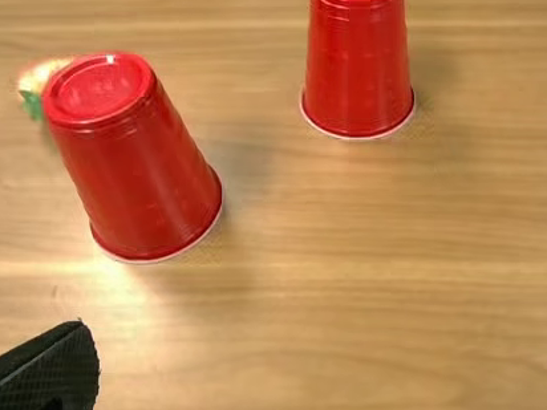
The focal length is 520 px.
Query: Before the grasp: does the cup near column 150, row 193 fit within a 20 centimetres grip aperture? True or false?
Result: true
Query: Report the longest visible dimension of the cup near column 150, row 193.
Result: approximately 13.8 centimetres
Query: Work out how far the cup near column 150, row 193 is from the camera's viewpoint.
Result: approximately 31.2 centimetres
